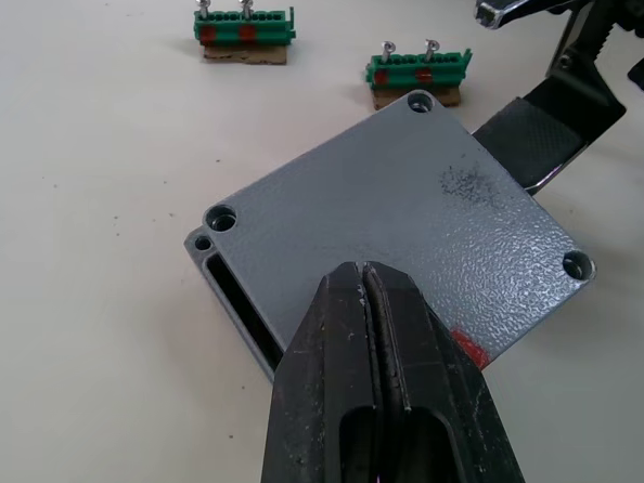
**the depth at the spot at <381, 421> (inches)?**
~2.4 in

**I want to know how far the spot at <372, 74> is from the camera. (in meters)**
~0.199 m

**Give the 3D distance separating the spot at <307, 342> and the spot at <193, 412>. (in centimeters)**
~9.0 cm

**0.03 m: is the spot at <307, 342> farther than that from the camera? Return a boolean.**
True

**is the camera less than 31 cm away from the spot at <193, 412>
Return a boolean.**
True

